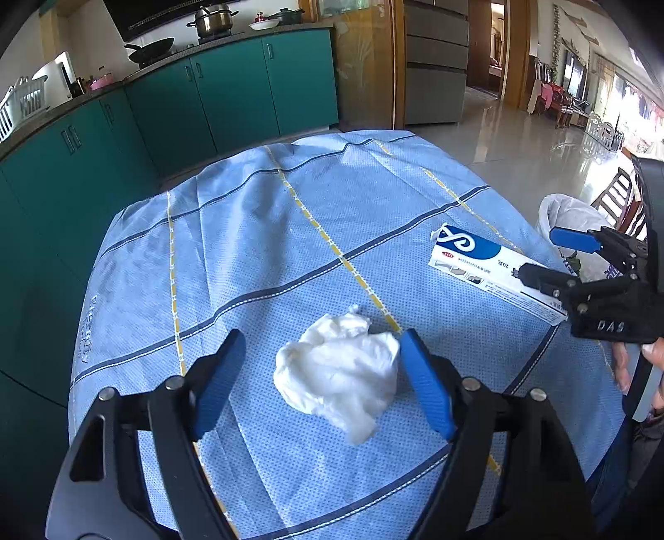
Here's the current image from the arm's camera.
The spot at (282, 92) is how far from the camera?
50.9 inches, roughly.
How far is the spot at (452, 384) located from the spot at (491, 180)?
I get 59.8 inches.
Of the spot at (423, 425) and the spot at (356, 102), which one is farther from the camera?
The spot at (356, 102) is further.
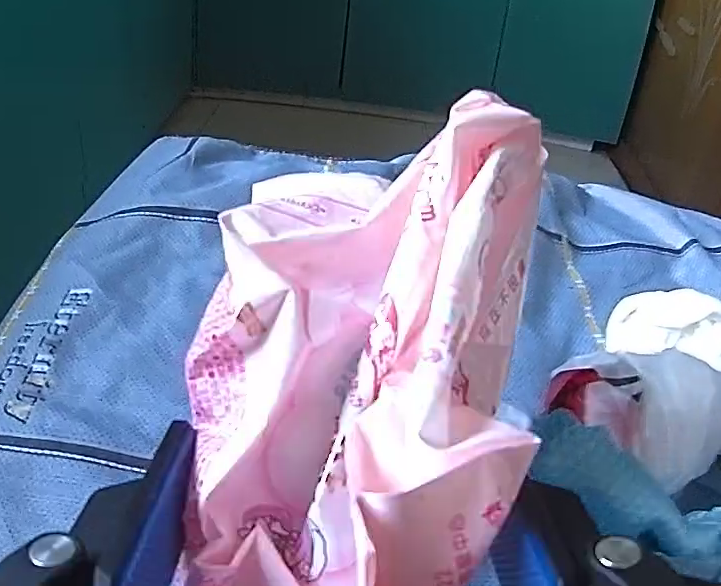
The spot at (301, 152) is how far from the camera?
58.3 inches, roughly.
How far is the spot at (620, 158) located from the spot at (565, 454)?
I get 68.8 inches.
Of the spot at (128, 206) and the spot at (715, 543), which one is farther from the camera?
The spot at (128, 206) is further.
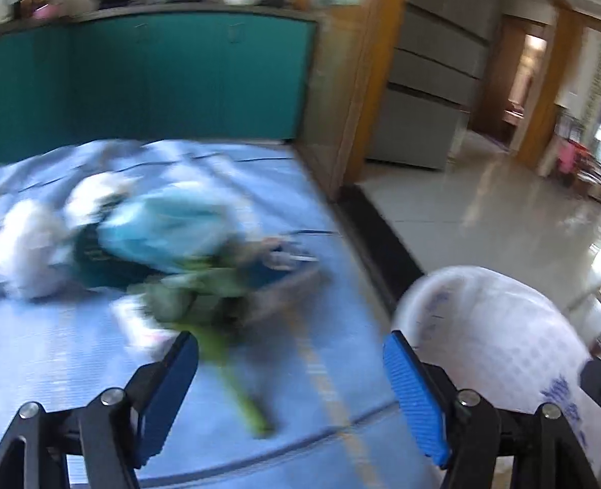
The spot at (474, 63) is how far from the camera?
57.5 inches, roughly.
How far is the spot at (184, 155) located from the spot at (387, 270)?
I get 33.2 inches.
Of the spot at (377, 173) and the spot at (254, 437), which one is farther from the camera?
The spot at (377, 173) is further.
